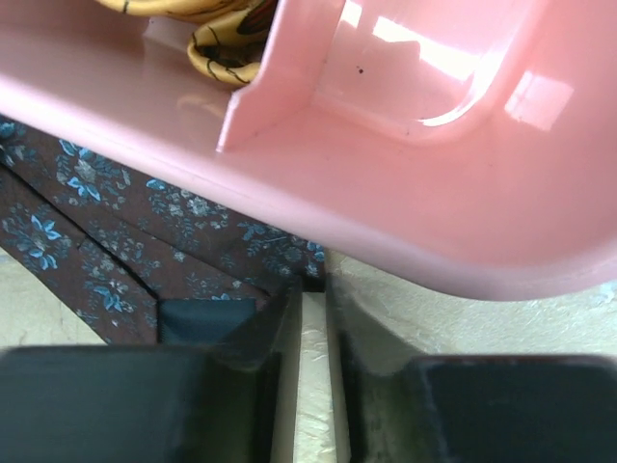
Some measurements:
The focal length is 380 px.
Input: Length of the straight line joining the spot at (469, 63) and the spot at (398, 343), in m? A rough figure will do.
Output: About 0.09 meters
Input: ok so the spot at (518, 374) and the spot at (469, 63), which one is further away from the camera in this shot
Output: The spot at (469, 63)
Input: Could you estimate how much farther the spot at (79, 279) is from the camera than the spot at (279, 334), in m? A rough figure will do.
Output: About 0.08 meters
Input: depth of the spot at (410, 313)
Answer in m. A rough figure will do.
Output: About 0.15 meters
